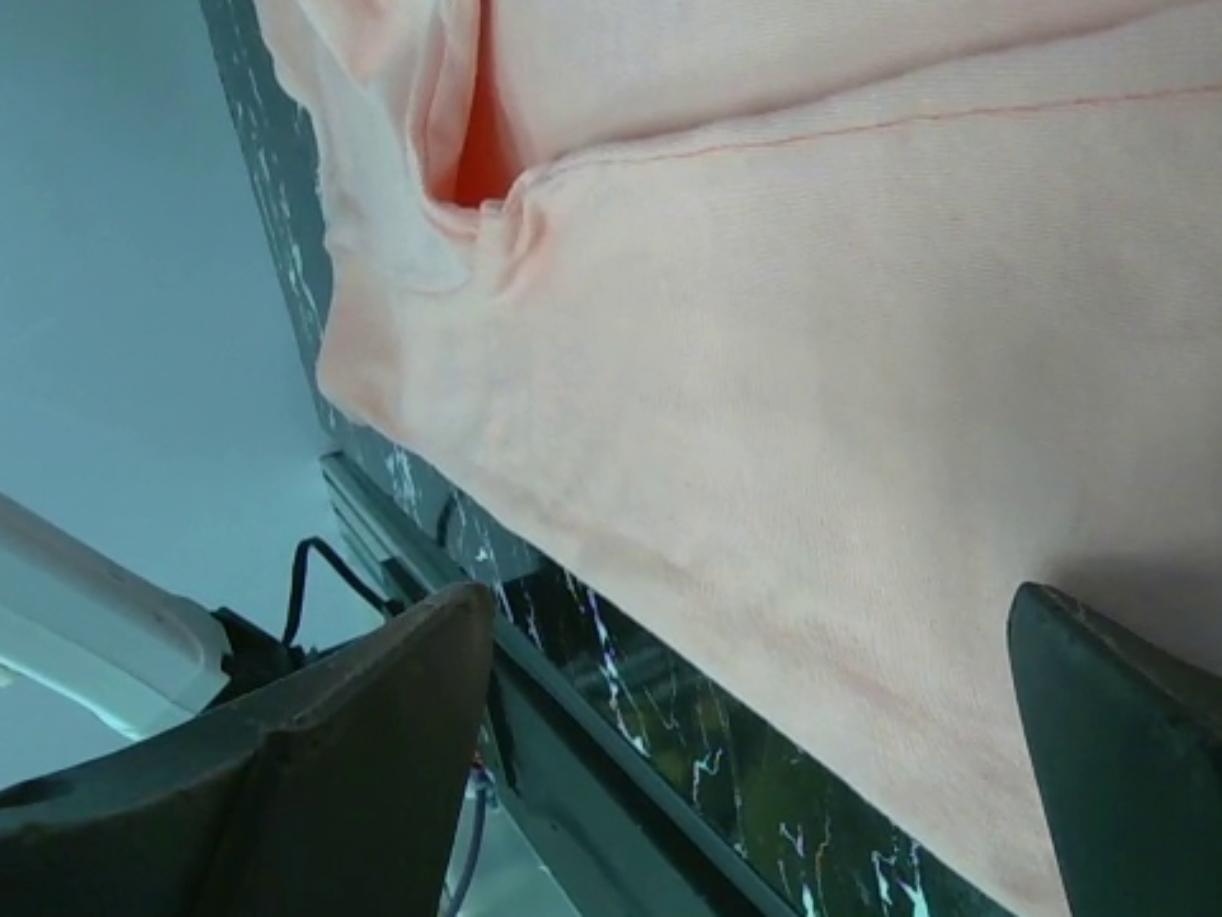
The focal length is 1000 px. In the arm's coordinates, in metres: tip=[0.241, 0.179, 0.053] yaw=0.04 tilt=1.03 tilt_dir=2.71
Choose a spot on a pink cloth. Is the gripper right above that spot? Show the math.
Pink cloth: pixel (1159, 311)
Where the gripper would land: (942, 530)
Error right in the picture ≈ 0.035 m
Error up in the picture ≈ 0.048 m
Picture right, in the arm's axes = (cos(yaw), sin(yaw)) = (cos(0.04), sin(0.04)) = (0.999, 0.040)
Picture up, in the arm's axes = (-sin(yaw), cos(yaw)) = (-0.040, 0.999)
Move = error right * picture right + error up * picture up = 0.035 * (0.999, 0.040) + 0.048 * (-0.040, 0.999) = (0.033, 0.049) m
Target = tip + move = (0.241, 0.179) + (0.033, 0.049) = (0.274, 0.228) m
Distance to move = sqrt(0.033^2 + 0.049^2) = 0.059 m
Lined up (within 0.02 m)? 0.059 >= 0.02, so no
